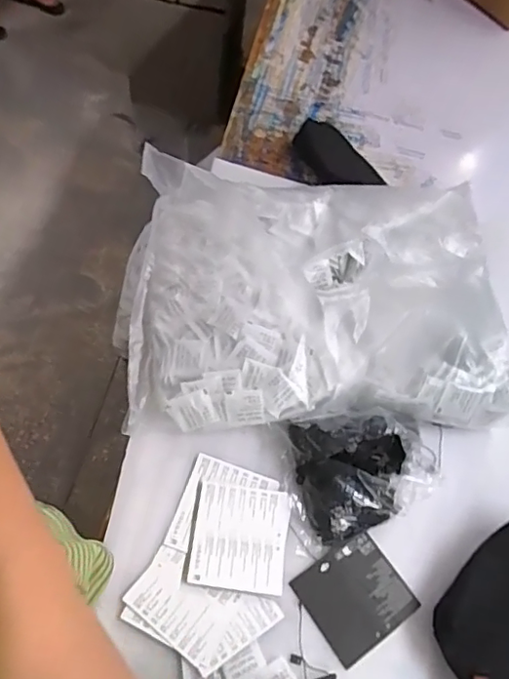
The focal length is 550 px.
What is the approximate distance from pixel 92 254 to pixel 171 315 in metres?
1.157

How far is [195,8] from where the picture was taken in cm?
184.7

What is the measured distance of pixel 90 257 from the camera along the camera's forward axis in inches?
65.38

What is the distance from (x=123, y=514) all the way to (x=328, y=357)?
0.865 feet

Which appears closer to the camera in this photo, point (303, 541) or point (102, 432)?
point (303, 541)

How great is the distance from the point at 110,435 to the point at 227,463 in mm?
861

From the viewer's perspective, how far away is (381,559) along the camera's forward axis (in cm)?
54.9

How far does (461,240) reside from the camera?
713 mm

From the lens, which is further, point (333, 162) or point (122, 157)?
point (122, 157)

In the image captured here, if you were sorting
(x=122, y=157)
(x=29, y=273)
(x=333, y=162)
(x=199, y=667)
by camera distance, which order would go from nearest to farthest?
(x=199, y=667) < (x=333, y=162) < (x=29, y=273) < (x=122, y=157)

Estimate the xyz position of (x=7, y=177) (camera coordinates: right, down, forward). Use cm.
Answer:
(-86.6, -56.8, 191.1)

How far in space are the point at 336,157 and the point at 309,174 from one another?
0.060 meters

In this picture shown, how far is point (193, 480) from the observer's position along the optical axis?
1.861 ft

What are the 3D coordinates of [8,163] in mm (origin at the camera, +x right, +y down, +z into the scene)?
(-877, -626, 1943)

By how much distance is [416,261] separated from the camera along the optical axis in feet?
2.190

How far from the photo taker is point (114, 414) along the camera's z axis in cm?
138.6

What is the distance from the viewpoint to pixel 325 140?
2.957ft

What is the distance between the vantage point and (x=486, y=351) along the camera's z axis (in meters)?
0.620

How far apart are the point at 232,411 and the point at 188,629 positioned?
0.208 metres

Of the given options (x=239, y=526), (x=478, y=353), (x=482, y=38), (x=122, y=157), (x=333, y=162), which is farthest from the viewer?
(x=122, y=157)

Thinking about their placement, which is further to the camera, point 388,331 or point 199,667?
point 388,331

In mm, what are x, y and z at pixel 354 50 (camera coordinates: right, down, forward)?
(200, -579, 1117)

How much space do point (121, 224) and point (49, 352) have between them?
1.560 ft
